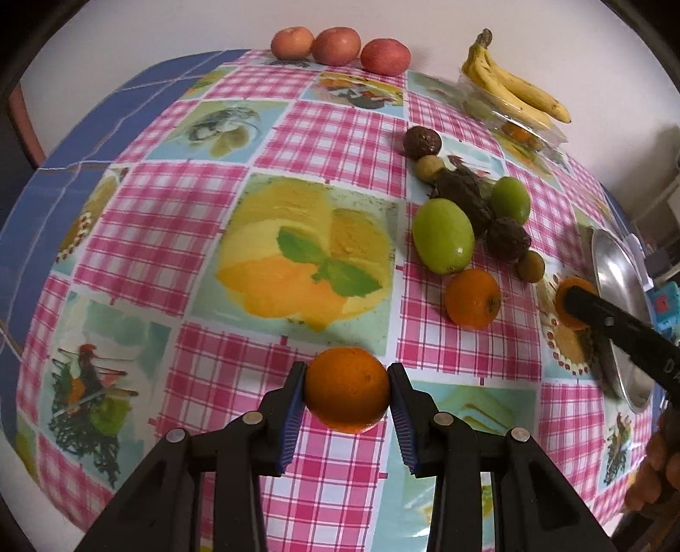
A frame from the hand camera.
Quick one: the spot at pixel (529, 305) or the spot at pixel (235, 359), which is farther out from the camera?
That would be the spot at pixel (529, 305).
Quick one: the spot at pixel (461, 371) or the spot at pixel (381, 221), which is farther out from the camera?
That would be the spot at pixel (381, 221).
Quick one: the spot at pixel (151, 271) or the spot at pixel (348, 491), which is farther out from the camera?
That would be the spot at pixel (151, 271).
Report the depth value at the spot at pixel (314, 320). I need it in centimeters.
The spot at pixel (314, 320) sits about 14.2 cm away.
